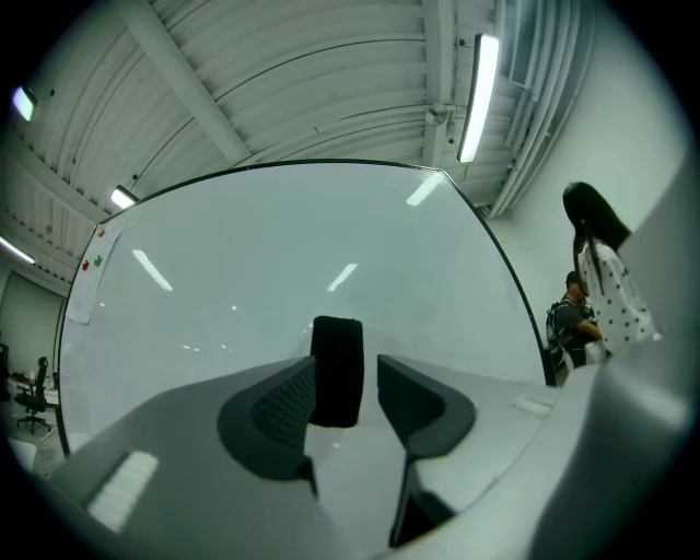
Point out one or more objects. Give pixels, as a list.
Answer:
- eraser [337,371]

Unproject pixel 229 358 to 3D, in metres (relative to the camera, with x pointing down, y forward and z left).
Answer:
(0.083, 0.141, 0.124)

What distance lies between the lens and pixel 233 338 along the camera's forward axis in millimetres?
150

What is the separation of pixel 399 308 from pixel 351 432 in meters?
0.146

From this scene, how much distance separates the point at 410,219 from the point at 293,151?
4.433 feet

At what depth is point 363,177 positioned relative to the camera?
293 millimetres

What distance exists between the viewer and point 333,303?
184 mm

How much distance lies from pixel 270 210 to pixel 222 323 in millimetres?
171

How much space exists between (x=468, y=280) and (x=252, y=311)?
0.306 meters

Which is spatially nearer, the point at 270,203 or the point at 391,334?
the point at 391,334

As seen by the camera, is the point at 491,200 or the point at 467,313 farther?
the point at 491,200

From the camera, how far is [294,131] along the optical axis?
3.107ft

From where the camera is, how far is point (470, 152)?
1025 millimetres

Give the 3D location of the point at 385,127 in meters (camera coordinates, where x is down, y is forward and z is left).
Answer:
(-1.216, 1.029, -0.299)

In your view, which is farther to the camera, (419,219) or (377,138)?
(377,138)

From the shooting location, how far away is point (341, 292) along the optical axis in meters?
0.191

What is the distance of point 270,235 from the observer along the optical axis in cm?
20.8

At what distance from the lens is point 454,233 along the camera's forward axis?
0.885ft
